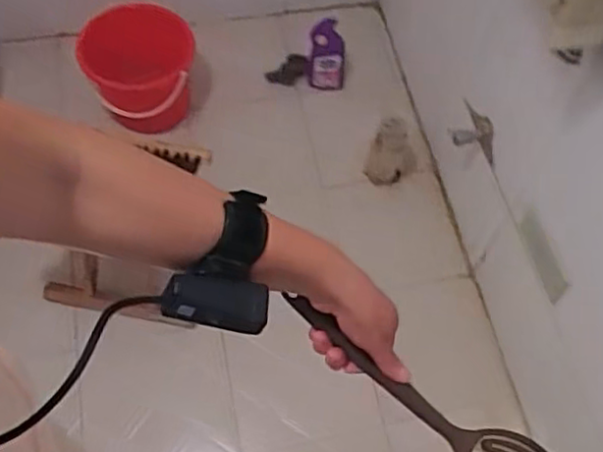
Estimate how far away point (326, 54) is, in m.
1.542
